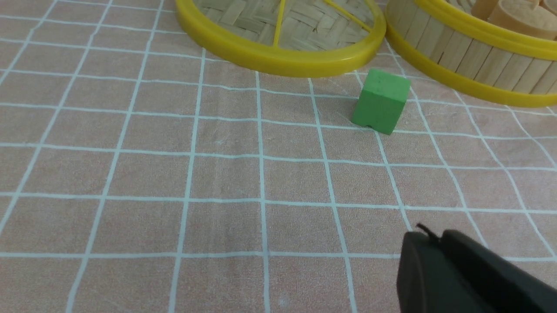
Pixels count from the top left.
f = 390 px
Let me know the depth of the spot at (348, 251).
0.230m.
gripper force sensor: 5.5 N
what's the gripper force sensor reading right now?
the gripper force sensor reads 5.5 N.
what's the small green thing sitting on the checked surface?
it's a small green cube.
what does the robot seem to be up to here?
it seems to be moving small objects around on a table, maybe sorting them into or out of a basket.
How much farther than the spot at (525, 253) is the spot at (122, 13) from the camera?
0.118m.
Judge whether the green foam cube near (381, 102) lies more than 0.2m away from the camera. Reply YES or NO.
YES.
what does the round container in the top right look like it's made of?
it looks like it's woven from bamboo or a similar plant material.
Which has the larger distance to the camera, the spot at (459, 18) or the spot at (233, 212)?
The spot at (459, 18).
